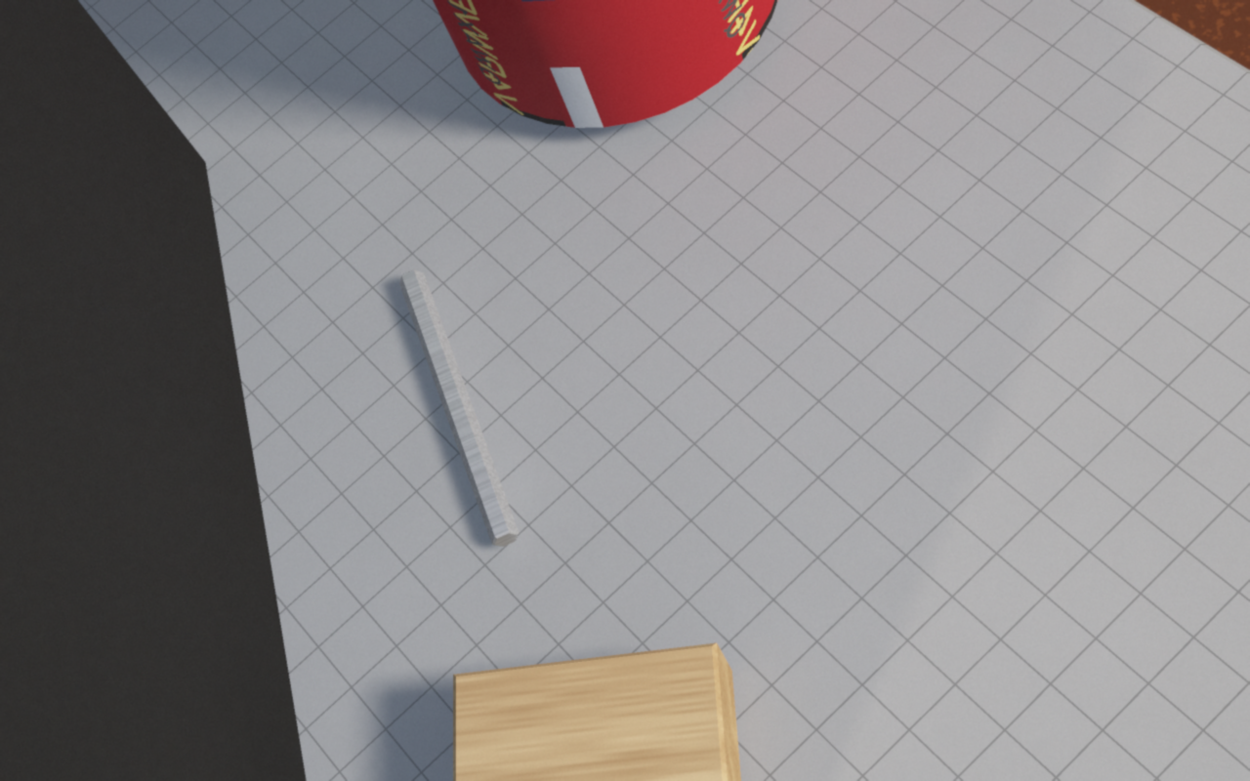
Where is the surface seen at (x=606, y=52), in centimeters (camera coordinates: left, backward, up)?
(0.3, -29.6, 6.3)

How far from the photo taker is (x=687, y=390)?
0.961 feet

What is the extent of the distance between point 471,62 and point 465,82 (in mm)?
19

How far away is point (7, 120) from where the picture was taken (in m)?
0.246

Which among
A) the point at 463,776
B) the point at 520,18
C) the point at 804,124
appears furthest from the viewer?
the point at 804,124

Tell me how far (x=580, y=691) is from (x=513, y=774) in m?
0.017

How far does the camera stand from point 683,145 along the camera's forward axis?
318mm

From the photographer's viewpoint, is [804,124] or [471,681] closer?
[471,681]

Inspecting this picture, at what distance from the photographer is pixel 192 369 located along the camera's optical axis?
0.953 ft

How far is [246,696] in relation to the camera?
0.857 ft

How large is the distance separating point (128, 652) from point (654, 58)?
0.147m

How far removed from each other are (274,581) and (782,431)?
0.097 m

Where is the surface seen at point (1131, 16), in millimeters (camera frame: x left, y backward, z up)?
(-98, -308, 72)

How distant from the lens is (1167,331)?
277mm

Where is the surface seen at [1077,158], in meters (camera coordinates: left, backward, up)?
(-0.084, -0.296, 0.043)

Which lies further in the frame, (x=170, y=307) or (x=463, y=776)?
(x=170, y=307)

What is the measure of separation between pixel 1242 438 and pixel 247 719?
170 mm

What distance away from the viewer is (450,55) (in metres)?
0.342

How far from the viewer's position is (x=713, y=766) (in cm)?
24.4

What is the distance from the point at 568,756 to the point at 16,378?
100 mm

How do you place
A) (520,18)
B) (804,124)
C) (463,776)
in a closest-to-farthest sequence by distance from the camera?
(463,776) < (520,18) < (804,124)

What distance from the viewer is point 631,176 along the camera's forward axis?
1.041 ft
